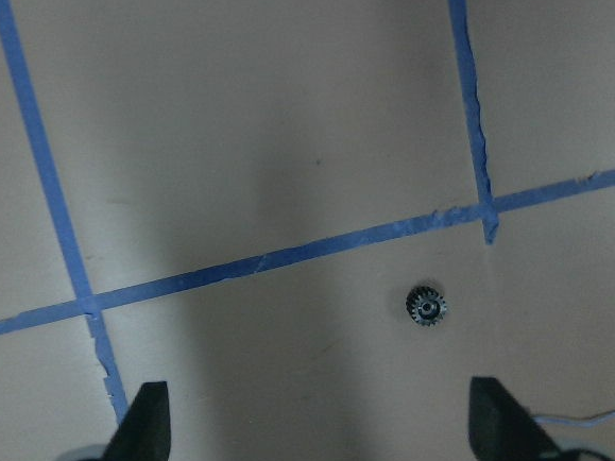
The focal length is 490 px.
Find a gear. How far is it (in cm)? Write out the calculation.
Location: (427, 307)
Edge pixels: (412, 290), (438, 321)
Size in pixels = √((438 - 412)² + (321 - 290)²) = 40 px
Real size ≈ 2.4 cm
Depth = focal length × real size / size in pixels = 490 × 2.4 / 40 = 29.4 cm
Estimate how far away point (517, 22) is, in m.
0.25
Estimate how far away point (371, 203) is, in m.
0.26
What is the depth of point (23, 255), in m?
0.26
